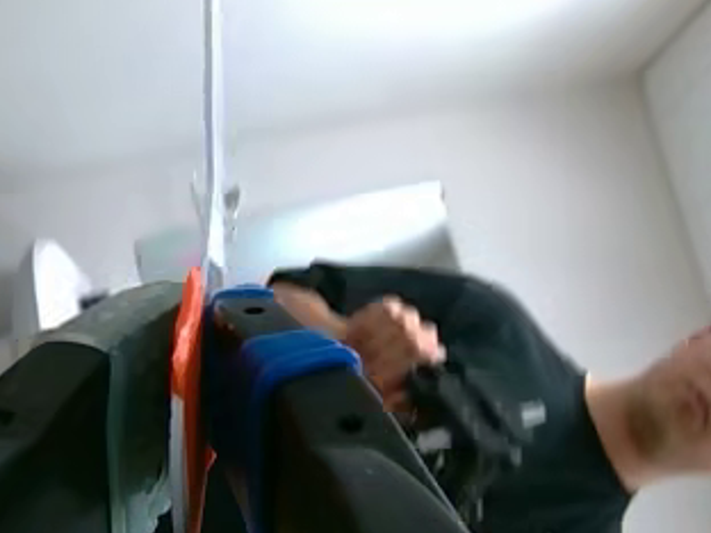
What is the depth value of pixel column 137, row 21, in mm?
1667 mm
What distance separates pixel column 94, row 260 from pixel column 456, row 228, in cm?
94.1 cm
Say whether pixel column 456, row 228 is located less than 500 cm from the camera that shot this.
Yes
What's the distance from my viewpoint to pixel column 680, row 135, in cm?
228.2 cm
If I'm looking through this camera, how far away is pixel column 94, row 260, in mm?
2279 mm
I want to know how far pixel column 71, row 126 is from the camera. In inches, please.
78.5 in
